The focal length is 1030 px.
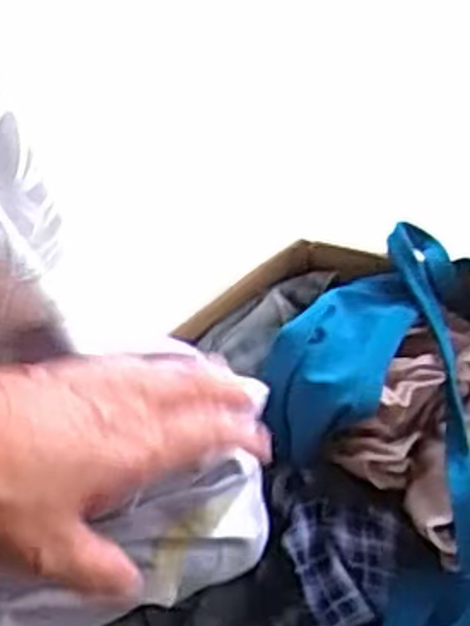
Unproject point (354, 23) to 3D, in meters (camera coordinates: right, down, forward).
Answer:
(0.206, -0.501, 1.749)

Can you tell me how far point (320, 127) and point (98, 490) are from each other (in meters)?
1.600

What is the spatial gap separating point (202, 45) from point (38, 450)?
163.7 cm

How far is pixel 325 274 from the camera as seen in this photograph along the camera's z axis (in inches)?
23.13

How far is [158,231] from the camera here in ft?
7.104

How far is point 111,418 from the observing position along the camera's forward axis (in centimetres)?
37.8

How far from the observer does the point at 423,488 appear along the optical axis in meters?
0.539

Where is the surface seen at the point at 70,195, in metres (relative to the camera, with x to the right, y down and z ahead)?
(-0.342, -0.245, 2.124)

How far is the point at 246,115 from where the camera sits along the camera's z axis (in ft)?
6.364

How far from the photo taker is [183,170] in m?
2.066

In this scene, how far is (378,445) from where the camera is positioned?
0.534m

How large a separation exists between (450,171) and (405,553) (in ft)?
4.568

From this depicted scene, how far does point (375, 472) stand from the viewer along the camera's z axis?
0.537 meters

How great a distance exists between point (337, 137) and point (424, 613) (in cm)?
145.1

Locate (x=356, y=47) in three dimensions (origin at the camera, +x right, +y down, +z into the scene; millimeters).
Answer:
(212, -466, 1776)

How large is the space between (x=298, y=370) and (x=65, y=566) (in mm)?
196

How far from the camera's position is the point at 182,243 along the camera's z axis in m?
2.145
